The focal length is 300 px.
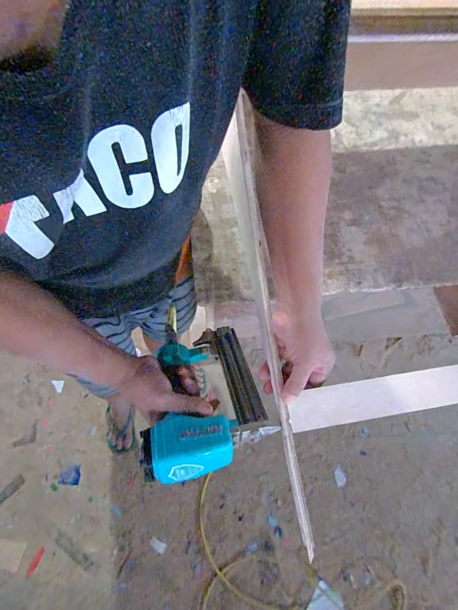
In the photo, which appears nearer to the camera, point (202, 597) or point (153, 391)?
point (153, 391)

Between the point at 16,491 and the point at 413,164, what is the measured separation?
151.3 centimetres

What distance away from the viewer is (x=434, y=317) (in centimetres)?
135.5

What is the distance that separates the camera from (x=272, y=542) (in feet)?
3.424

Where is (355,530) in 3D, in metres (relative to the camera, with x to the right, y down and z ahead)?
(0.453, 0.809, 1.089)

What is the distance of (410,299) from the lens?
1364 mm

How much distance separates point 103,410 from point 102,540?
0.420 meters

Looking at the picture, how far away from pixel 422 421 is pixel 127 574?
4.063 ft

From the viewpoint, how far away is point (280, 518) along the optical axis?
42.46 inches

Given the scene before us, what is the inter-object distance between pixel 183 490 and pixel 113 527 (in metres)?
0.257

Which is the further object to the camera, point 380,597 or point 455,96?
point 380,597

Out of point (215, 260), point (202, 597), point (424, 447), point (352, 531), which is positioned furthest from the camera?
point (424, 447)

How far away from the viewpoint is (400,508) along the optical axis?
1.131 meters

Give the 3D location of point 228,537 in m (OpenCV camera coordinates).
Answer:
(-0.002, 0.802, 1.046)

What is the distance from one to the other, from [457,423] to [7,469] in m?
1.734

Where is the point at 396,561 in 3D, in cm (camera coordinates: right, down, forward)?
(58.3, 89.8, 106.0)

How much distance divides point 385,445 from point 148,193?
1.357 m

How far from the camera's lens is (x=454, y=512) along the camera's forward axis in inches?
44.46

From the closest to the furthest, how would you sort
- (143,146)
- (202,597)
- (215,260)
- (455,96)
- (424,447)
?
1. (143,146)
2. (215,260)
3. (455,96)
4. (202,597)
5. (424,447)

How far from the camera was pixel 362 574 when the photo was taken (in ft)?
3.397

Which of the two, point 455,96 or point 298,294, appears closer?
point 298,294

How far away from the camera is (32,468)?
3.536ft

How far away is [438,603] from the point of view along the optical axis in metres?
1.006
